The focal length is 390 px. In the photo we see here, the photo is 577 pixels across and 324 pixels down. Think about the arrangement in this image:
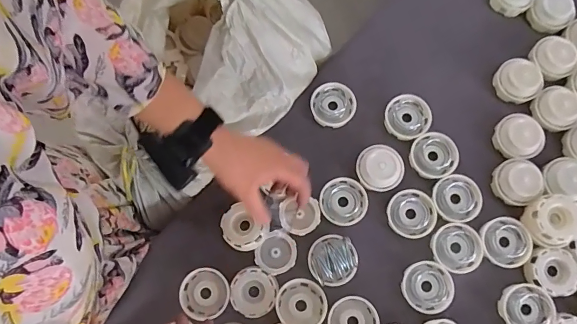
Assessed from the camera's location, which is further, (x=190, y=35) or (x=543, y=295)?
(x=190, y=35)

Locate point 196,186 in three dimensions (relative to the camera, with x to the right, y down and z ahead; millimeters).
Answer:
(-132, 35, 568)

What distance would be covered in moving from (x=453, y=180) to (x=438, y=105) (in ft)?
0.432

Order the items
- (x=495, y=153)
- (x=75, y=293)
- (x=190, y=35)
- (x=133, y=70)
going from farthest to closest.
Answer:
(x=190, y=35), (x=495, y=153), (x=133, y=70), (x=75, y=293)

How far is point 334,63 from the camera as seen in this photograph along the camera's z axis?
624 millimetres

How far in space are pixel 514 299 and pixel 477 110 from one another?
0.903 feet

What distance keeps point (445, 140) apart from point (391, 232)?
0.155 m

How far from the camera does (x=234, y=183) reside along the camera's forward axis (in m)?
0.417

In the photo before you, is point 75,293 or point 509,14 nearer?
point 75,293

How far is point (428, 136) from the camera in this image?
0.575 m

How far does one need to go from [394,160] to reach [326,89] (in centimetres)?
14.9

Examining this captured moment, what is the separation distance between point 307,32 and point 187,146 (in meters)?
0.286

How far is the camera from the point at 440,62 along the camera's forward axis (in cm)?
63.1

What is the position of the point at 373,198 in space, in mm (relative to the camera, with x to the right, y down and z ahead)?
(122, 52, 563)

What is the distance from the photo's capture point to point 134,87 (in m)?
0.374

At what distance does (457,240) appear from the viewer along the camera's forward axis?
0.540 metres

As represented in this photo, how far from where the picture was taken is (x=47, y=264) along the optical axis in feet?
0.777

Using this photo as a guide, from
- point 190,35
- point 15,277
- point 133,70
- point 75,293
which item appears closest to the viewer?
point 15,277

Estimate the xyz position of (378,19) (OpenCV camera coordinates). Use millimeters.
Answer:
(146, -232, 638)

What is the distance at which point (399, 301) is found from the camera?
0.532 m

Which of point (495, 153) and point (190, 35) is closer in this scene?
point (495, 153)

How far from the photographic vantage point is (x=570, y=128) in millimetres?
569

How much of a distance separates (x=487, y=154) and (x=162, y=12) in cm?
52.6
